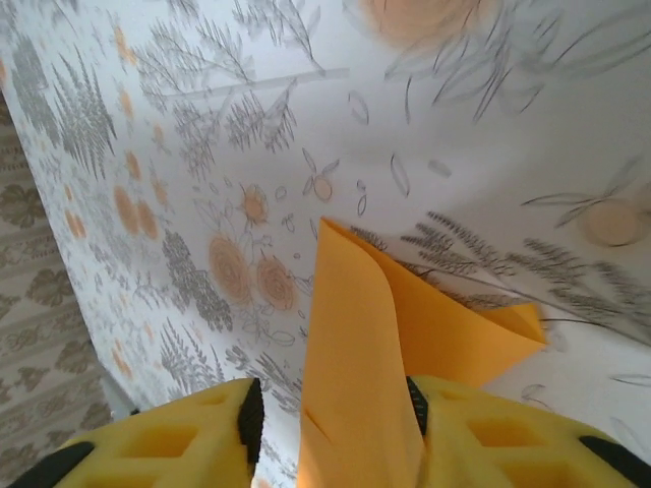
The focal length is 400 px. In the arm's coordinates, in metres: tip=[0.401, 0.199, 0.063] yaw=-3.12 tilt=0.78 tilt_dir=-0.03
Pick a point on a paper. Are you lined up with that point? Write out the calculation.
Paper: at (382, 327)
Going straight down, the gripper lands at: (439, 313)
Error right in the image ≈ -0.018 m
Error up in the image ≈ -0.013 m
Image right, in the arm's axes = (cos(yaw), sin(yaw)) = (cos(-3.12), sin(-3.12)) = (-1.000, -0.022)
Image up, in the arm's axes = (-sin(yaw), cos(yaw)) = (0.022, -1.000)
Move = error right × image right + error up × image up = -0.018 × (-1.000, -0.022) + (-0.013) × (0.022, -1.000) = (0.018, 0.013) m
Target = tip + move = (0.401, 0.199) + (0.018, 0.013) = (0.419, 0.212) m
Length of the move = √(0.018² + 0.013²) = 0.022 m
Lined up (within 0.02 m)? 0.022 ≥ 0.02, so no
